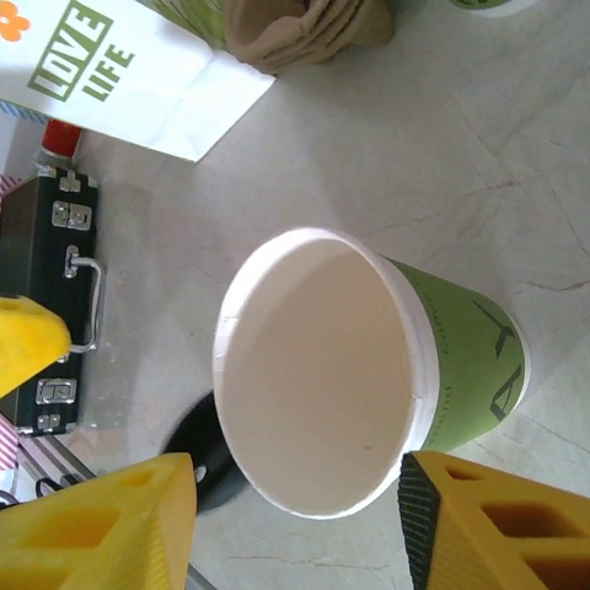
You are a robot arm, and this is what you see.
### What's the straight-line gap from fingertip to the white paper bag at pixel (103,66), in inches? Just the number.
11.7

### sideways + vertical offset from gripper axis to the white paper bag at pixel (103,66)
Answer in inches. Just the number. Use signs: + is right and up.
-4.7, 2.7

